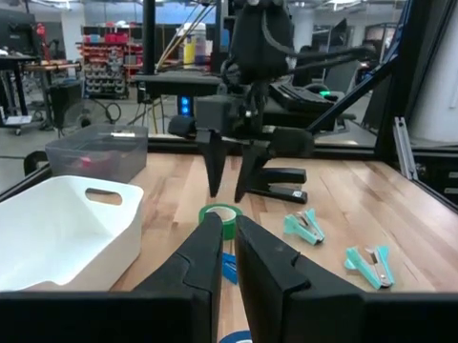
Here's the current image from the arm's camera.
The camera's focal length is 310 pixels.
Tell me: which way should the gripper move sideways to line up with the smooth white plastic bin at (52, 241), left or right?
left
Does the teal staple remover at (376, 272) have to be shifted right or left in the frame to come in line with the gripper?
left
